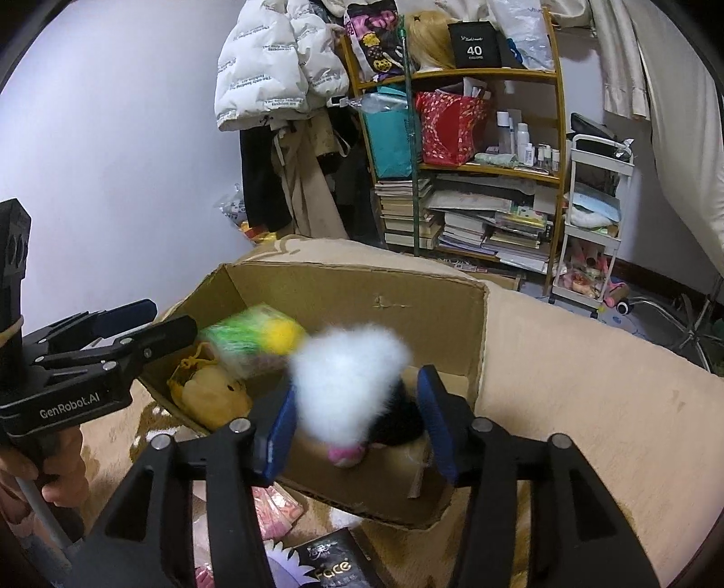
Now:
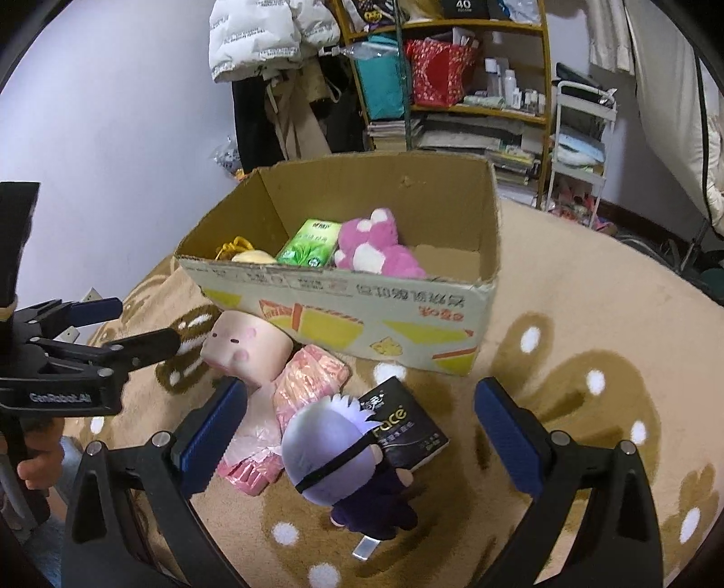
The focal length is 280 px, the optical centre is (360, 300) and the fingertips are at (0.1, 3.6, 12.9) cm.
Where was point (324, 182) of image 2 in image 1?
[293, 290]
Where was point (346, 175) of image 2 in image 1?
[316, 284]
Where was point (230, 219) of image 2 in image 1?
[197, 314]
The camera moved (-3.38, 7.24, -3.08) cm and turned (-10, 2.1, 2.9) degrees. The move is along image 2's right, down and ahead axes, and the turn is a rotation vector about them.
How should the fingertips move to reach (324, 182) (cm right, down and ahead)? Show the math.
In image 1: (293, 290)
Lens distortion: too large to triangulate
Depth ≈ 26.5 cm
Right of the camera ≈ -3.7 cm
Down from the camera ≈ -11.9 cm
From the fingertips = (right, down, depth) - fingertips = (-3.7, -11.9, 26.5) - (0.1, 3.6, 12.9) = (-3.8, -15.5, 13.6) cm
Would the fingertips close on that exact spot? no
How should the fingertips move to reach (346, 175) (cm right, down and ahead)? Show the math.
In image 1: (316, 284)
Lens distortion: too large to triangulate
Depth ≈ 25.1 cm
Right of the camera ≈ -1.3 cm
Down from the camera ≈ -12.1 cm
From the fingertips = (right, down, depth) - fingertips = (-1.3, -12.1, 25.1) - (0.1, 3.6, 12.9) = (-1.4, -15.7, 12.2) cm
Would the fingertips close on that exact spot? no
